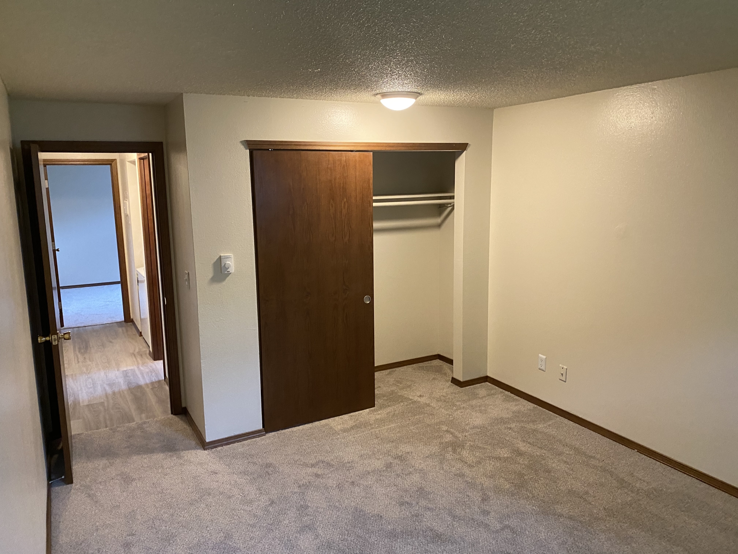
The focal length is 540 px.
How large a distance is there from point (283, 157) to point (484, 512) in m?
2.34

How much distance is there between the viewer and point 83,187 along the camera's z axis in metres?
9.22

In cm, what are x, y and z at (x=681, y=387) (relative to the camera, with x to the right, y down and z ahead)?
(173, 61, 302)

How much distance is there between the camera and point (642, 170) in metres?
3.11

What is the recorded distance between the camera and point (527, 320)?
4.04 m

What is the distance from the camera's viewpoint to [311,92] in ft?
10.3

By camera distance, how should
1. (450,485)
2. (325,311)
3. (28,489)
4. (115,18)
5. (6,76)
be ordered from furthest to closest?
1. (325,311)
2. (450,485)
3. (6,76)
4. (28,489)
5. (115,18)

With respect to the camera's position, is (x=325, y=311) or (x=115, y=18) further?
(x=325, y=311)

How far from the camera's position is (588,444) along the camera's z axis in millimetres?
3418

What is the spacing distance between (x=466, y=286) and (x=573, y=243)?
0.94m

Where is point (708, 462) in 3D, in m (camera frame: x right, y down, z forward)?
(1.83, 1.00, 2.94)

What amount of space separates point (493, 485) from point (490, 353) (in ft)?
5.23

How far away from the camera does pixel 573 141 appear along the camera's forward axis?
11.5 feet

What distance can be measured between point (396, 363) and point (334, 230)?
1674 millimetres

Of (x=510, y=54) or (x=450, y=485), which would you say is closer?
(x=510, y=54)

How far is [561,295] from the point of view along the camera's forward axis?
3715 millimetres

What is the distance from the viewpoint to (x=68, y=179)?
9.09m

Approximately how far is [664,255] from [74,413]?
419cm

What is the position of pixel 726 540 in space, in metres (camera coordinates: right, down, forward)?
(1.65, 1.21, 2.51)

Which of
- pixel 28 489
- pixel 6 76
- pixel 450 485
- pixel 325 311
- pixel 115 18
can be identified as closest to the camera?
pixel 115 18

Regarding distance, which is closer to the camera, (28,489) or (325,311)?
(28,489)

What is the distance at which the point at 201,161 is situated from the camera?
3.20 m

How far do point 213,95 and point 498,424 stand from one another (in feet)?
9.18
